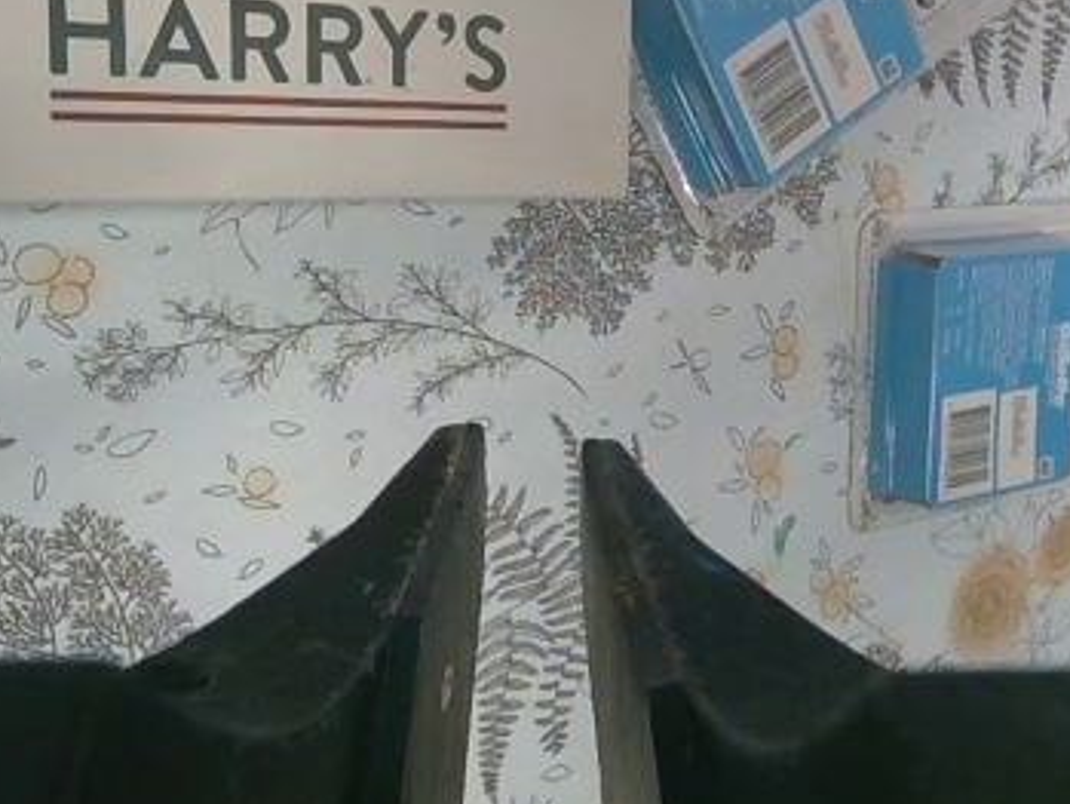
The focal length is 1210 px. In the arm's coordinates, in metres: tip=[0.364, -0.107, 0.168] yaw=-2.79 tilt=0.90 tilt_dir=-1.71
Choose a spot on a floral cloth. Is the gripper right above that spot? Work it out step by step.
Floral cloth: at (44, 428)
Going straight down, the gripper lands at: (202, 329)
Offset right in the picture: about -0.035 m
Offset up in the picture: about -0.019 m
Picture right, in the arm's axes = (cos(yaw), sin(yaw)) = (cos(-2.79), sin(-2.79)) = (-0.939, -0.344)
Picture up, in the arm's axes = (-sin(yaw), cos(yaw)) = (0.344, -0.939)
Move = offset right * picture right + offset up * picture up = -0.035 * (-0.939, -0.344) + (-0.019) * (0.344, -0.939) = (0.026, 0.030) m
New position = tip + move = (0.364, -0.107) + (0.026, 0.030) = (0.390, -0.077) m
Distance to move = sqrt(0.026^2 + 0.030^2) = 0.040 m
Lined up (within 0.02 m)? 0.040 >= 0.02, so no
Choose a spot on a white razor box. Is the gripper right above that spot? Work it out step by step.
White razor box: at (7, 50)
Going straight down, the gripper lands at: (202, 329)
Offset right in the picture: about -0.044 m
Offset up in the picture: about 0.058 m
Picture right, in the arm's axes = (cos(yaw), sin(yaw)) = (cos(-2.79), sin(-2.79)) = (-0.939, -0.344)
Picture up, in the arm's axes = (-sin(yaw), cos(yaw)) = (0.344, -0.939)
Move = offset right * picture right + offset up * picture up = -0.044 * (-0.939, -0.344) + 0.058 * (0.344, -0.939) = (0.061, -0.039) m
New position = tip + move = (0.364, -0.107) + (0.061, -0.039) = (0.425, -0.146) m
Distance to move = sqrt(0.061^2 + (-0.039)^2) = 0.072 m
Lined up (within 0.02 m)? 0.072 >= 0.02, so no
